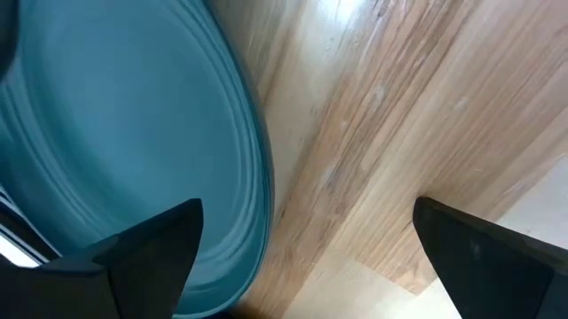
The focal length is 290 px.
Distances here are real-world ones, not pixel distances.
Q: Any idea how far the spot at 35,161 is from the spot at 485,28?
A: Around 22 cm.
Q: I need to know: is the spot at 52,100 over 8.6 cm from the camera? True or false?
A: true
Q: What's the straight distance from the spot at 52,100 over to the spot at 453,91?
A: I get 18 cm.
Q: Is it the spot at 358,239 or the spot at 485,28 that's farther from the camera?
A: The spot at 358,239 is deeper.
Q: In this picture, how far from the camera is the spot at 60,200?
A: Its depth is about 17 cm.
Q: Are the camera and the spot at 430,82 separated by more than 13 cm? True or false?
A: false
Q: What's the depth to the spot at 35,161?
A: Somewhere near 16 cm.
